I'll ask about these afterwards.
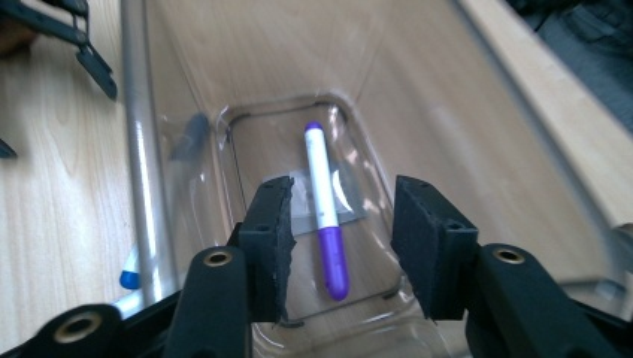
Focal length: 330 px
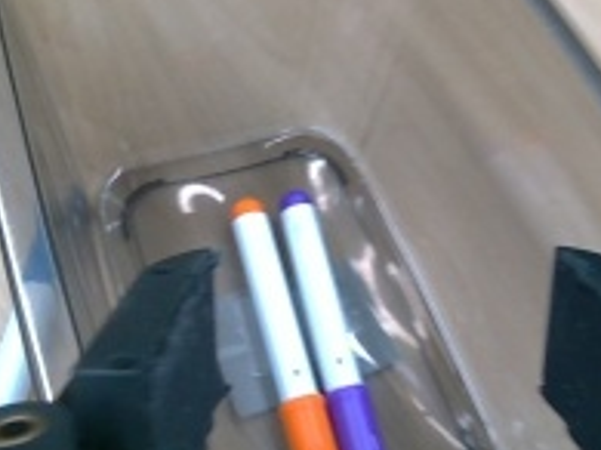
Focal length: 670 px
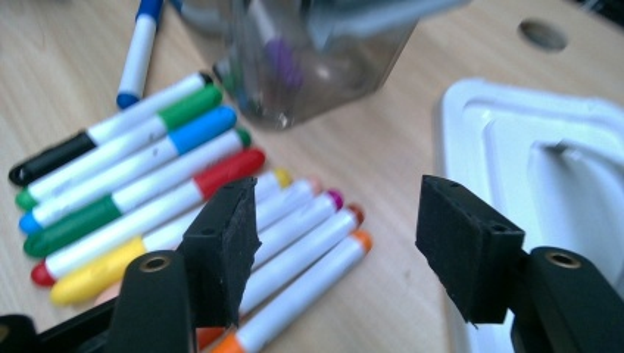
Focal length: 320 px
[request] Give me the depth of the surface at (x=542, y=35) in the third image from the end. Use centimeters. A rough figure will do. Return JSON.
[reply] {"estimate_cm": 139}
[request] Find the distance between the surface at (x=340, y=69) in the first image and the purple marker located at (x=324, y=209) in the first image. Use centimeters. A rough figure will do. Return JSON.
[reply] {"estimate_cm": 15}
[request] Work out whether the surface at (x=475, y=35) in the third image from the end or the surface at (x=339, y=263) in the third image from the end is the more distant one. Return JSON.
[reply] {"estimate": "surface at (x=475, y=35) in the third image from the end"}
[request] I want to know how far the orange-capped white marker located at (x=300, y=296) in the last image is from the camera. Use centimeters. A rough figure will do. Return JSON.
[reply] {"estimate_cm": 17}
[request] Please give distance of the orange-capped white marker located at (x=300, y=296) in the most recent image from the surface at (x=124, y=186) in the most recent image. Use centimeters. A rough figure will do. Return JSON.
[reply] {"estimate_cm": 12}
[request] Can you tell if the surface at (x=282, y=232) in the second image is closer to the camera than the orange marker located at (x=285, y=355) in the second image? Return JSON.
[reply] {"estimate": false}
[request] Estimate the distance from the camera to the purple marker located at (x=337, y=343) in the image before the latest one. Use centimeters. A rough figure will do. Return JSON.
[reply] {"estimate_cm": 25}
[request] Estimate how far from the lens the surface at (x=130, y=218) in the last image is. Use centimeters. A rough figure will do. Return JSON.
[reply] {"estimate_cm": 18}
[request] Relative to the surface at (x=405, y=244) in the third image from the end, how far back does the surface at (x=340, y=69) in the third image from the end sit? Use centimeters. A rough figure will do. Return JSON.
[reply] {"estimate_cm": 22}
